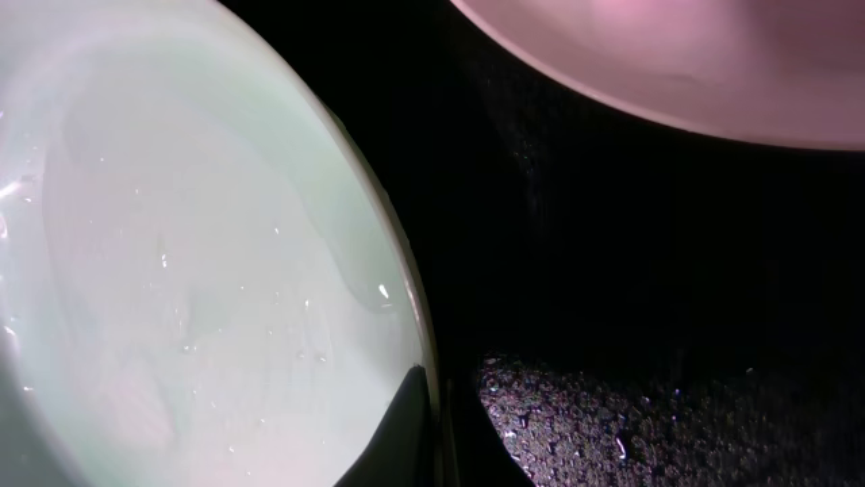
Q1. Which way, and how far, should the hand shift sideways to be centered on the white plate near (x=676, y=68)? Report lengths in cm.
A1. Approximately 5.0 cm right.

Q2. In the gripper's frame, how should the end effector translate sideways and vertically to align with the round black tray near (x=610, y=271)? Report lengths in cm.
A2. You'd move 4.2 cm right and 2.3 cm up.

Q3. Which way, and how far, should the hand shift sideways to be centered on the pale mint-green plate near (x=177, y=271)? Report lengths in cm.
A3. Approximately 7.7 cm left.

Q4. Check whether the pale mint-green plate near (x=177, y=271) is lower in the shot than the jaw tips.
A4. No.

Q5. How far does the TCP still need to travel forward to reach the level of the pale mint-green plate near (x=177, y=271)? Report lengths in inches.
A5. Approx. 1.8 in.

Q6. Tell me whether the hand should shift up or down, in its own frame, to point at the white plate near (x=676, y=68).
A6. You'd move up.

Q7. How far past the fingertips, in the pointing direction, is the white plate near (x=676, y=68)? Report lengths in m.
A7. Roughly 0.022 m.

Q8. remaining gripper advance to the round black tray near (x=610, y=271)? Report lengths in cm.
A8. Around 1.7 cm to go.

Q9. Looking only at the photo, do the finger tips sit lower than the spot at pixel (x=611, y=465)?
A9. No.

